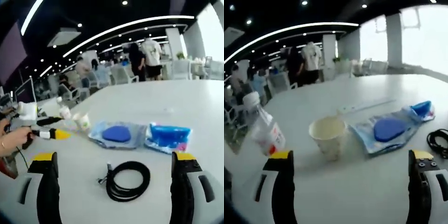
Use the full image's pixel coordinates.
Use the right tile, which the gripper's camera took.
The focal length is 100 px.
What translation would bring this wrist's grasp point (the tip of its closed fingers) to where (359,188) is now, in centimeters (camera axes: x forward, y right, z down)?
(1.3, 2.1, 9.2)

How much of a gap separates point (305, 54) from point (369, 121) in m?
2.41

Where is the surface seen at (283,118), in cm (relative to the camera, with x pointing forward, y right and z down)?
(39.4, -23.3, 3.0)

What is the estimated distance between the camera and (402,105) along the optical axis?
36.7 cm

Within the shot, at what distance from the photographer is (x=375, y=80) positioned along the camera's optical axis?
77.3 cm

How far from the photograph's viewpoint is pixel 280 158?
0.08m

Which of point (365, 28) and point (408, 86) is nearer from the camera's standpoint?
point (408, 86)

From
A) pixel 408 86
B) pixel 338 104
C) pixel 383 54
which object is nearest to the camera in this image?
pixel 338 104

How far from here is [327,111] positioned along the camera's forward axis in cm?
40.3

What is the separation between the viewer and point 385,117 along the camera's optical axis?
290 millimetres

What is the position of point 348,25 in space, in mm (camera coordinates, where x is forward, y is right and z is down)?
(3507, 444, -4261)

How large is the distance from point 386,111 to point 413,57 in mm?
2491

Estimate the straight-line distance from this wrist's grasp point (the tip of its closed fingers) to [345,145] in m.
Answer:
0.12

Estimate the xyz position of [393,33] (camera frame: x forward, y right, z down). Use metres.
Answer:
(1.819, 1.576, -2.335)

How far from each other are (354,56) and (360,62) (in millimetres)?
1804

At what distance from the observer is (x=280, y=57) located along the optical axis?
7.404 feet

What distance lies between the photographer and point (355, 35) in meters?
3.71

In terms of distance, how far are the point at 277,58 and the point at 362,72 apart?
18.131ft

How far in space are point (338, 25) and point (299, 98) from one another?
4.94 metres

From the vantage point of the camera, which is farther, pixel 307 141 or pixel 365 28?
pixel 365 28

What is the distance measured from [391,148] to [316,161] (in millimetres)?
177

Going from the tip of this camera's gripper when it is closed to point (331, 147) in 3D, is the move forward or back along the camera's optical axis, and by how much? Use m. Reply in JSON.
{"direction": "forward", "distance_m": 0.051}

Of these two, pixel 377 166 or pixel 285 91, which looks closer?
pixel 377 166

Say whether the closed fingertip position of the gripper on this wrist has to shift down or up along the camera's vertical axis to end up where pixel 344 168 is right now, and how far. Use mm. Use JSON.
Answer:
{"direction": "down", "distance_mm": 70}

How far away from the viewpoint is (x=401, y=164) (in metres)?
0.16

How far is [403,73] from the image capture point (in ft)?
5.85

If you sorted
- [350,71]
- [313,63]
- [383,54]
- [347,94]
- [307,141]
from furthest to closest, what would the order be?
1. [383,54]
2. [313,63]
3. [350,71]
4. [347,94]
5. [307,141]
